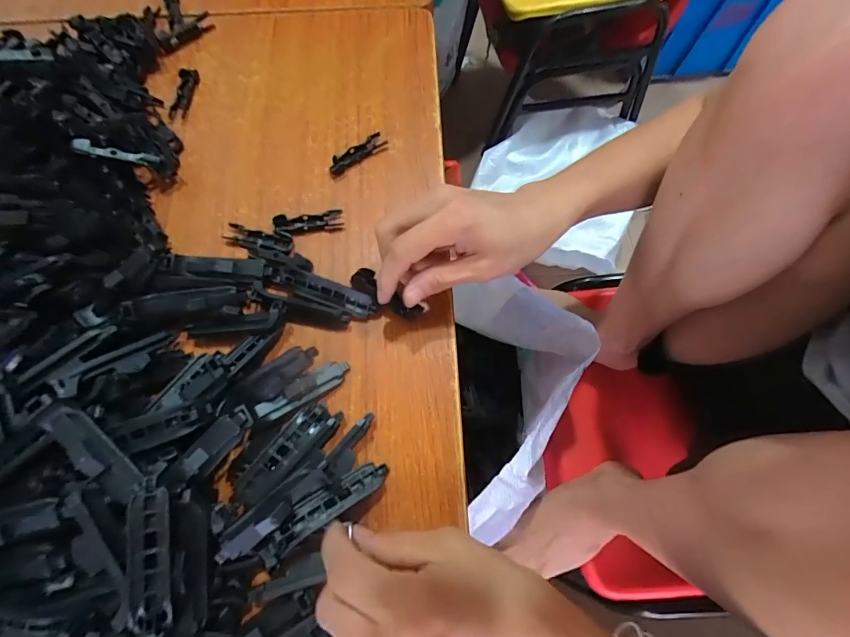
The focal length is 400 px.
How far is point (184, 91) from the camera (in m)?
0.359
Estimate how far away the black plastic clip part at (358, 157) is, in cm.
33.9
